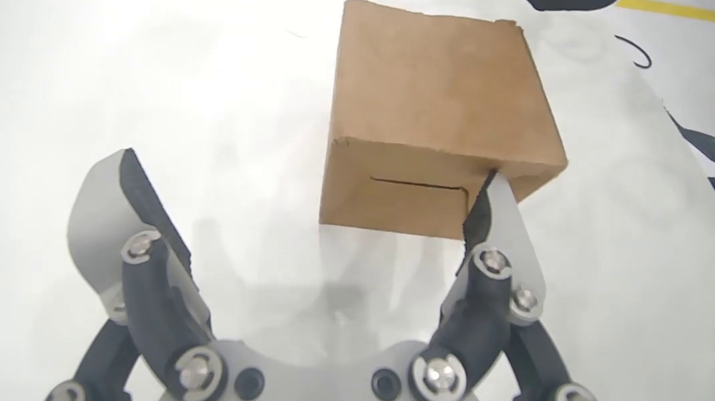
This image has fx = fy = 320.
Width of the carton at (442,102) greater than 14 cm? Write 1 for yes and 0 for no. 0
